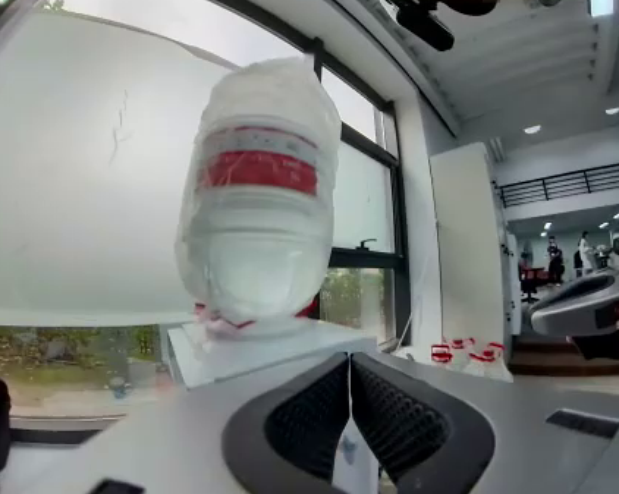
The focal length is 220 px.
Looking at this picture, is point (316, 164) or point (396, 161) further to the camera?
point (396, 161)

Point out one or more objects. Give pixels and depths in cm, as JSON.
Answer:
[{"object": "big upturned bottle", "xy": [257, 210], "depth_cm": 30.2}]

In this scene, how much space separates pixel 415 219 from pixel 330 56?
140.3 cm

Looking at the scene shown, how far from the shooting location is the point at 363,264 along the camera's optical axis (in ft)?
4.293

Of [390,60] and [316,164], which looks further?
[390,60]

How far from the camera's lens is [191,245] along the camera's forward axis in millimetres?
295

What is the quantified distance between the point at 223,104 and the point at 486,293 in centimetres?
154.6

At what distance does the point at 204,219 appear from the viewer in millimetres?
292

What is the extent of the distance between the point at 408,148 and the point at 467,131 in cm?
147.2

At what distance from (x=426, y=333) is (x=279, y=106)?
1619 mm

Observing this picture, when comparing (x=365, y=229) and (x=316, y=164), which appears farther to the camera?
(x=365, y=229)

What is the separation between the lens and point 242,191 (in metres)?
0.296

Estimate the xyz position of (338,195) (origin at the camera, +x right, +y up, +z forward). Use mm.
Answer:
(159, 294, 1238)

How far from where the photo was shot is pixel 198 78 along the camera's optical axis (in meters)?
0.823

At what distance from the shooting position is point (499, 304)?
1.023m

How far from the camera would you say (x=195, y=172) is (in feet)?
1.065

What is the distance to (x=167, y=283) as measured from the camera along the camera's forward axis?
735 mm

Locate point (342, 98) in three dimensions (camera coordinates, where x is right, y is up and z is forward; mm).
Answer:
(215, 1111, 1464)
